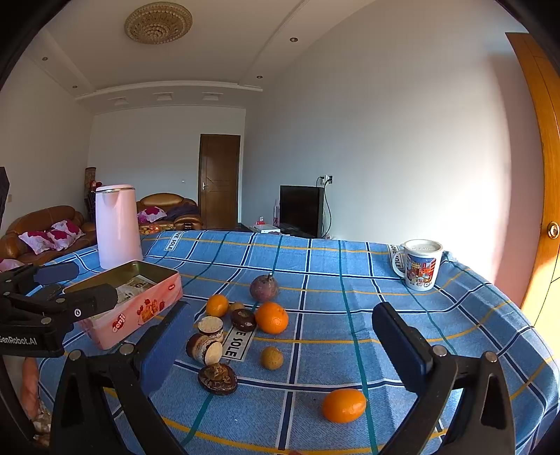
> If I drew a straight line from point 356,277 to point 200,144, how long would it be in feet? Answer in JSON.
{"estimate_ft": 14.9}
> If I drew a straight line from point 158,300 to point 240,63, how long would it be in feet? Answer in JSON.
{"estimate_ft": 11.4}
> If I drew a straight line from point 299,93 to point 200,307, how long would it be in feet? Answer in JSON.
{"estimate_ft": 8.6}
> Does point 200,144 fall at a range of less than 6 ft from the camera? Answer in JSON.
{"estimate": false}
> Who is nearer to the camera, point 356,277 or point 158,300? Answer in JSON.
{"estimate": "point 158,300"}
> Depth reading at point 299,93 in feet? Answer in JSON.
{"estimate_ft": 7.0}
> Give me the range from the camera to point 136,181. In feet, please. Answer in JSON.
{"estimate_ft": 11.4}
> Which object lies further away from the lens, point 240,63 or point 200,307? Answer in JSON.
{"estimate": "point 240,63"}
